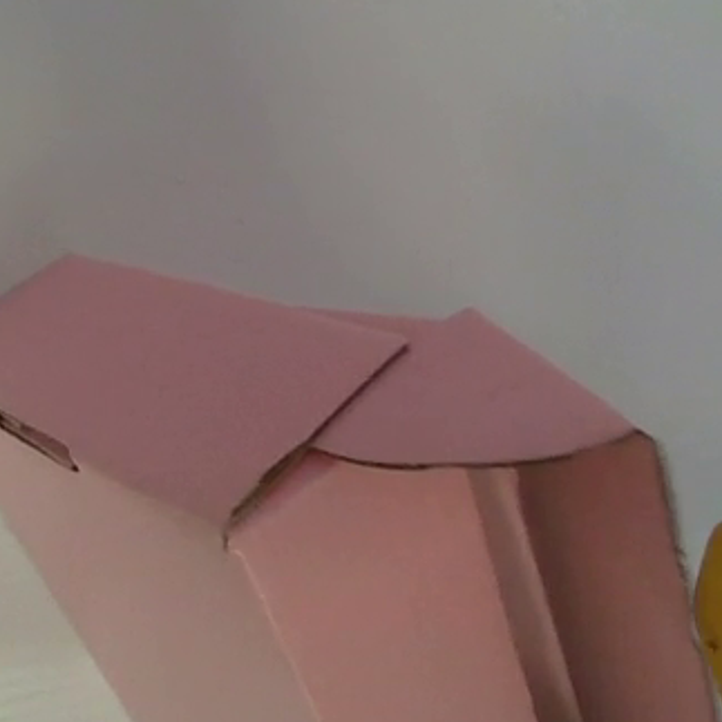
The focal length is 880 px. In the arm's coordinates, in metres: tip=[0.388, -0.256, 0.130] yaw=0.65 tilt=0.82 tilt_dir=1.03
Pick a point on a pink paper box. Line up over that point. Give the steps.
Pink paper box: pixel (343, 544)
Going straight down, the gripper lands at: (200, 520)
Offset right in the image ≈ 0.017 m
Offset up in the image ≈ -0.006 m
Image right, in the arm's axes = (cos(yaw), sin(yaw)) = (cos(0.65), sin(0.65)) = (0.796, 0.605)
Image up, in the arm's axes = (-sin(yaw), cos(yaw)) = (-0.605, 0.796)
Move = offset right × image right + offset up × image up = 0.017 × (0.796, 0.605) + (-0.006) × (-0.605, 0.796) = (0.017, 0.006) m
Target = tip + move = (0.388, -0.256) + (0.017, 0.006) = (0.405, -0.250) m
Length of the move = √(0.017² + 0.006²) = 0.018 m
Lined up to begin with (within 0.02 m)? 0.018 < 0.02, so yes
